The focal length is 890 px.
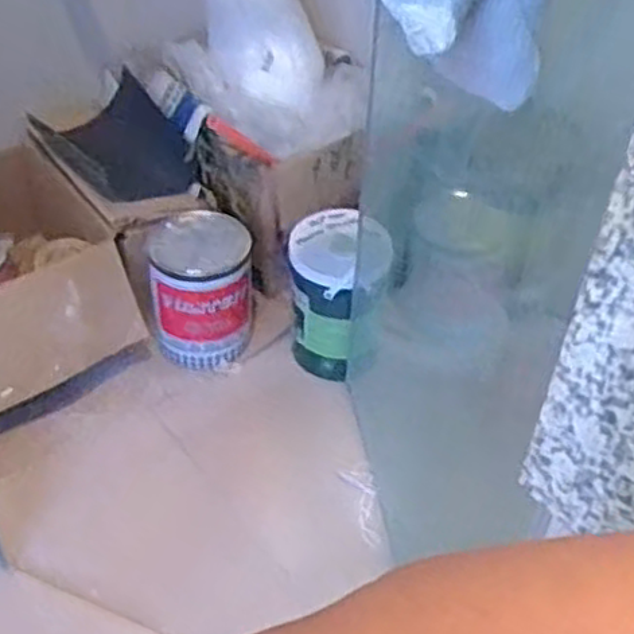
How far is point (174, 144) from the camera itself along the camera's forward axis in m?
1.47

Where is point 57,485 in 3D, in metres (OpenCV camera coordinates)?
(-0.389, 0.252, 1.301)

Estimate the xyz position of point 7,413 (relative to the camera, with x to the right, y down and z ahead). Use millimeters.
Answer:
(-464, 145, 1305)

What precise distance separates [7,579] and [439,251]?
2.641 feet

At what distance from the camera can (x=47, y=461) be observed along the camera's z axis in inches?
52.11

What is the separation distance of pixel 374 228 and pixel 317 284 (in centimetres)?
11.8

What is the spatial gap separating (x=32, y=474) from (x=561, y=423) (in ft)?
3.40

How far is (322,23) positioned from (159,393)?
2.160 ft

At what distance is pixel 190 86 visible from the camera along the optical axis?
1435mm

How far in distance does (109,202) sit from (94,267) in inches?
4.34

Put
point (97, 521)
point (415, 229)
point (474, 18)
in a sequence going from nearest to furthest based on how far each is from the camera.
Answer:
point (474, 18), point (97, 521), point (415, 229)

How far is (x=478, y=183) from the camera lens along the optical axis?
4.542 feet

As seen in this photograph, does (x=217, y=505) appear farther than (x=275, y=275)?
No

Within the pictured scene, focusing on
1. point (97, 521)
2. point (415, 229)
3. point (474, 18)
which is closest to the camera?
point (474, 18)

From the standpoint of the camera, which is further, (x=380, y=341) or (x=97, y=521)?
(x=380, y=341)

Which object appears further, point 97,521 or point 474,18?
point 97,521

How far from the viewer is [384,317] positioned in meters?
1.45

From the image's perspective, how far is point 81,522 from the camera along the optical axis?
4.159ft

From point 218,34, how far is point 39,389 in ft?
2.07

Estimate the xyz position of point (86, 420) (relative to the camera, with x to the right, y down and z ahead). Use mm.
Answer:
(-359, 162, 1363)

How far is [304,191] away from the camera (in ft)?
4.76

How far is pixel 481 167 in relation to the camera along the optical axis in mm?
1376

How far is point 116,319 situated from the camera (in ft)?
4.48
